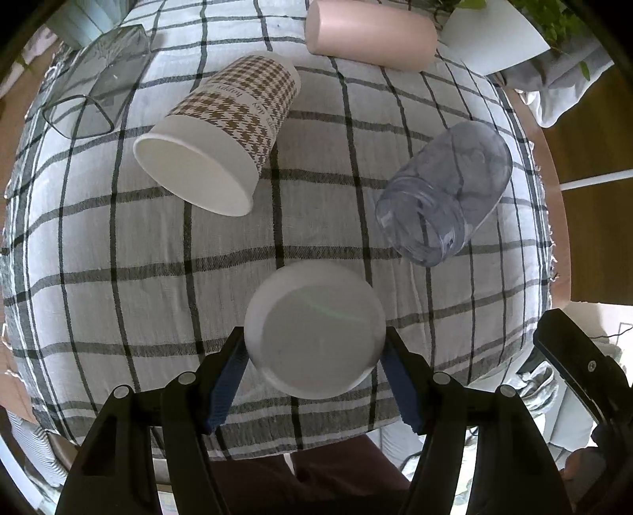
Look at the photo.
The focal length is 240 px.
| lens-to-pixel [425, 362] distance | 8.3 centimetres |
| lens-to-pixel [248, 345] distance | 9.4 centimetres |
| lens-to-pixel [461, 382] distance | 19.7 centimetres |
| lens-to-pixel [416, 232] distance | 13.7 centimetres |
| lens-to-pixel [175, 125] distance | 7.6 centimetres |
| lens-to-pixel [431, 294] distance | 18.4 centimetres |
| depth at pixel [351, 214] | 16.7 centimetres |
